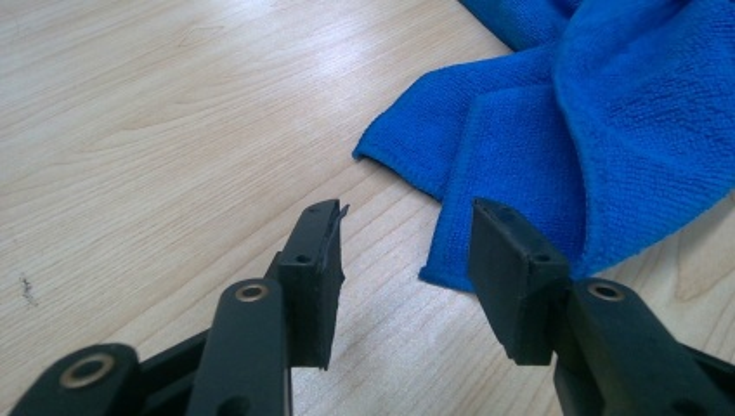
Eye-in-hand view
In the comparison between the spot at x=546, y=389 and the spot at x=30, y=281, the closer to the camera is the spot at x=546, y=389.
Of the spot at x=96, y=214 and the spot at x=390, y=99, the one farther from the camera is the spot at x=390, y=99.
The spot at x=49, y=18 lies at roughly 0.27 m from the camera.
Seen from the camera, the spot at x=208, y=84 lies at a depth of 0.22 m.
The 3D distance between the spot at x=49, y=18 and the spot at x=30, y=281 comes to 0.22 m.
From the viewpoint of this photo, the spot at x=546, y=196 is 0.14 m away.
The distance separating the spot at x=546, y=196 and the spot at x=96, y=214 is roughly 0.19 m.
